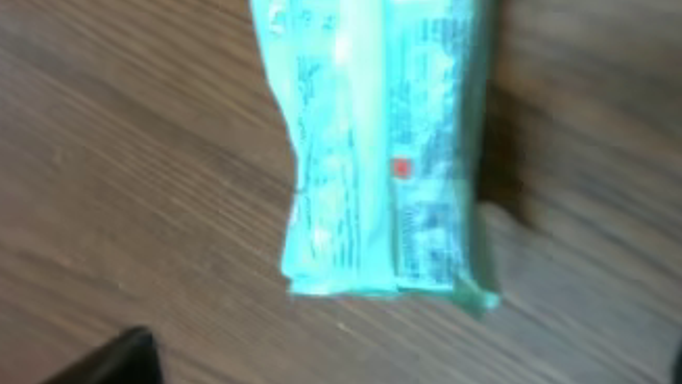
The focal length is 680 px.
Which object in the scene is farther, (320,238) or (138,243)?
(138,243)

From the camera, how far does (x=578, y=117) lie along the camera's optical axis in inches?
7.00

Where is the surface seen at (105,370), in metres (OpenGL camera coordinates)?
(-0.027, -0.021, -0.085)

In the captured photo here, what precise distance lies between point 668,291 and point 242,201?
146mm

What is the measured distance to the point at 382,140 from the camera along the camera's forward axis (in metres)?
0.172

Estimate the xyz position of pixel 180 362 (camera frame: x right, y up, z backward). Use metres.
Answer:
(-0.066, -0.071, -0.303)

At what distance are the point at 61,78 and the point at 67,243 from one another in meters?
0.077

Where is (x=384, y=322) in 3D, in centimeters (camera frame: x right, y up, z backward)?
(1.6, -4.4, -23.8)

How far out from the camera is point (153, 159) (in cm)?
26.8

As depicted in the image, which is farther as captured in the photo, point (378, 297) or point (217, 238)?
point (217, 238)

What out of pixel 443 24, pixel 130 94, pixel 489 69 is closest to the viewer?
pixel 443 24

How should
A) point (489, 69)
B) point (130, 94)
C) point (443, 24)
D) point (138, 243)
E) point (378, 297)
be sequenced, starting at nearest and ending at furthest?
1. point (443, 24)
2. point (489, 69)
3. point (378, 297)
4. point (130, 94)
5. point (138, 243)

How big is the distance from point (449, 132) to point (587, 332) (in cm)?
8.1

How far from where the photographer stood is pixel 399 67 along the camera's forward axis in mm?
164

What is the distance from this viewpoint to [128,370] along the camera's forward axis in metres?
0.090

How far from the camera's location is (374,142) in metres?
0.173

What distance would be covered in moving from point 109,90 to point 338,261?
133 mm

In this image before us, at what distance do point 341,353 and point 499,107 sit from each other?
0.113 metres

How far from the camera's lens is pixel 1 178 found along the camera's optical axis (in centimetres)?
32.5

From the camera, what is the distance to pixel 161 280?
0.291 metres

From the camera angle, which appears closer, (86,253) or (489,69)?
(489,69)

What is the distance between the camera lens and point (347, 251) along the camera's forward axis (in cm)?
18.4

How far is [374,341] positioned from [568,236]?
8.3 cm
